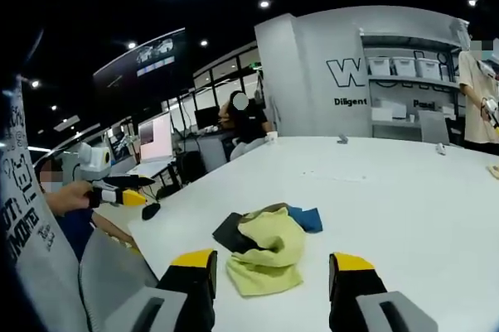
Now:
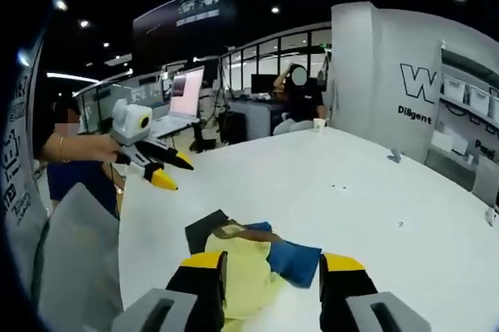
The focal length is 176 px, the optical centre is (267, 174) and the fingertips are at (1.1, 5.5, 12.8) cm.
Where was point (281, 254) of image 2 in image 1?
[294, 213]
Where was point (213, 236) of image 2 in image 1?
[241, 224]
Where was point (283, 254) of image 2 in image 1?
[295, 213]
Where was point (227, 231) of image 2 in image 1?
[250, 217]
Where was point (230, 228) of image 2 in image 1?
[250, 214]
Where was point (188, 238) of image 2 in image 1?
[217, 240]
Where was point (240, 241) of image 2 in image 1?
[266, 213]
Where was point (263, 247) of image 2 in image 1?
[281, 211]
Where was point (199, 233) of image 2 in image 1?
[225, 232]
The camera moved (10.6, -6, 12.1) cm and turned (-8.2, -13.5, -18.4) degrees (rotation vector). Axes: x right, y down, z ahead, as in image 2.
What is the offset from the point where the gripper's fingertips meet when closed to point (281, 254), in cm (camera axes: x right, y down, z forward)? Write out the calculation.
Same point in image 1: (294, 213)
Lens distortion: too large to triangulate
Depth by eye ≈ 25.2 cm
Right of the camera ≈ 2.2 cm
Down from the camera ≈ 12.4 cm
Offset = (right, down, depth) - fingertips = (2.2, 12.4, 25.2) - (1.1, 5.5, 12.8) = (1.1, 6.9, 12.4) cm
Would closing now pinch that exact spot? no
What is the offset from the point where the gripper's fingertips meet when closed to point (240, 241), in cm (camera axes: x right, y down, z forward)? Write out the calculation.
Same point in image 1: (266, 213)
Lens distortion: small
With the camera's turn undone = (266, 213) rotated by (8.2, 13.5, 18.4) degrees = (299, 192)
Disparity in x = 299 - 240 = 59 px
Pixels from centre = 299 - 267 = 32 px
Depth = (focal length * move right - pixels from centre * move ahead) / disparity = (176 * 10.6 - 32 * 12.1) / 59 = (1865.6 - 387.2) / 59 = 1478.4 / 59 = 25.1 cm
Right of the camera ≈ -4.0 cm
Down from the camera ≈ 10.1 cm
Offset = (right, down, depth) - fingertips = (-4.0, 10.1, 25.1) - (1.1, 5.5, 12.8) = (-5.1, 4.6, 12.3) cm
Would closing now pinch that exact spot? no
